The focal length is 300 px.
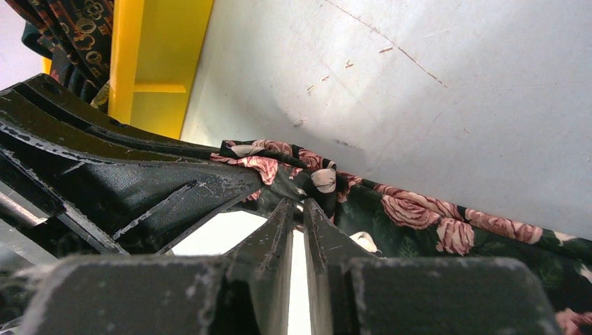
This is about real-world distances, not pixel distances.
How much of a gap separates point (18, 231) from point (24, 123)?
0.045 m

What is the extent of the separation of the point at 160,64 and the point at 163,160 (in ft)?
0.311

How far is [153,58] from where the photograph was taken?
0.200 meters

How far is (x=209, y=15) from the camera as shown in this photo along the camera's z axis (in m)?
0.209

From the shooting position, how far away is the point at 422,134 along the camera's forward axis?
0.123 meters

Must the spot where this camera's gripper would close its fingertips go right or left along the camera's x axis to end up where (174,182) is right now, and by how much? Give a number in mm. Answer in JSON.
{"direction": "left", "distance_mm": 63}

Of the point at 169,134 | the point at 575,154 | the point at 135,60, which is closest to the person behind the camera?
the point at 575,154

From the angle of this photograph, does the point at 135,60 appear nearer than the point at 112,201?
No

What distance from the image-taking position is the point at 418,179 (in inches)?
5.04

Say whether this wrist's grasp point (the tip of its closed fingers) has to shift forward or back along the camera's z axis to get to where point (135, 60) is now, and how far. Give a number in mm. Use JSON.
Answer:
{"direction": "forward", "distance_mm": 36}

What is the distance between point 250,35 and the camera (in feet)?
0.611

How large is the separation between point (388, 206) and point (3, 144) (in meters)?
0.156

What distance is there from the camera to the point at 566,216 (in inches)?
3.78

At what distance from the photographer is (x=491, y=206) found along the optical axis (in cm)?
11.0

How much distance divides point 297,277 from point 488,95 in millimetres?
148

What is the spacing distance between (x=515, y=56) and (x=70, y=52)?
0.247 metres

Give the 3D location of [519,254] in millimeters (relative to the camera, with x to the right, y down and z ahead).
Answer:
(73, 29, 98)

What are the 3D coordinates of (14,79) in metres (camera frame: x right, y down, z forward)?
(-0.414, -0.128, 0.433)

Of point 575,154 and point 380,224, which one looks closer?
point 575,154

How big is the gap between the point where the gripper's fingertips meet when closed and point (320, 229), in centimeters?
4.9

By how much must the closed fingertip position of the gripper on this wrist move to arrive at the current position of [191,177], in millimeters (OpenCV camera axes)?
(-55, -13, 7)

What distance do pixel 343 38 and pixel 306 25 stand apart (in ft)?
0.084

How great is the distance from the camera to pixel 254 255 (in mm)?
81

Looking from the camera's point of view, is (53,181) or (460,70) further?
(53,181)

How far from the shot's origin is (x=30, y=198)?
12.2cm

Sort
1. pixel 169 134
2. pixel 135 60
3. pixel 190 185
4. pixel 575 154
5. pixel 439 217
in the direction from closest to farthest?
pixel 575 154, pixel 439 217, pixel 190 185, pixel 135 60, pixel 169 134

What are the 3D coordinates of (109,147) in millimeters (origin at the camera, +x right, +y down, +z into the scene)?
(-89, -9, 139)
